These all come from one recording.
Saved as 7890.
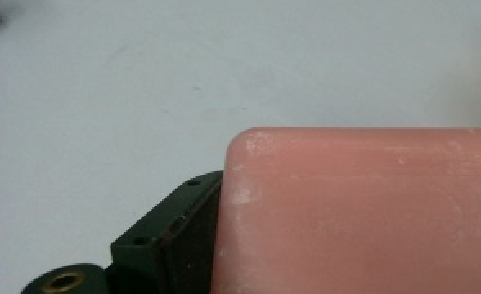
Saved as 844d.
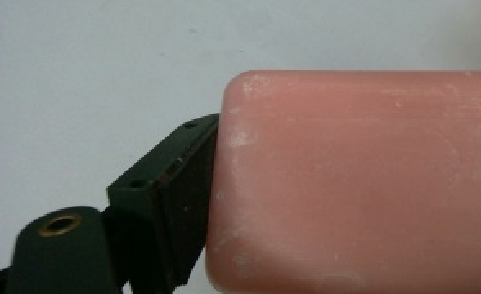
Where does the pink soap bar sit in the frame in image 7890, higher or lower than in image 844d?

lower

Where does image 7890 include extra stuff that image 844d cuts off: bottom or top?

top

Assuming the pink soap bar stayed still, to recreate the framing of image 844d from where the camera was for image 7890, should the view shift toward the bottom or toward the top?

toward the bottom

